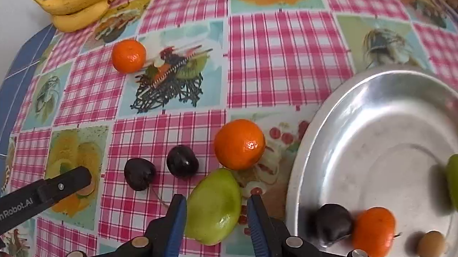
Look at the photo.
If a banner gradually covered the image from the bottom up, which of the tangerine seen at x=239, y=142 or the green fruit seen at x=213, y=206 would be hidden first?
Answer: the green fruit
Compared with the green fruit seen at x=213, y=206, does the tangerine seen at x=239, y=142 have more room between it and the photo's top edge?
Answer: no
